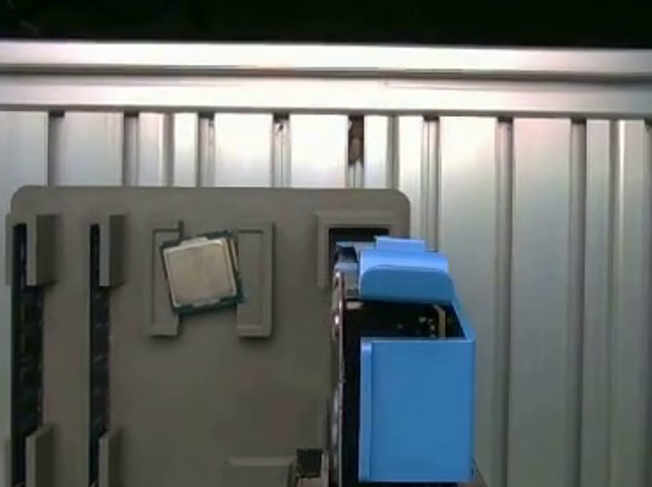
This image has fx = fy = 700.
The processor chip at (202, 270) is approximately 36 mm in width.
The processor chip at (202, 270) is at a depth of 351 mm.
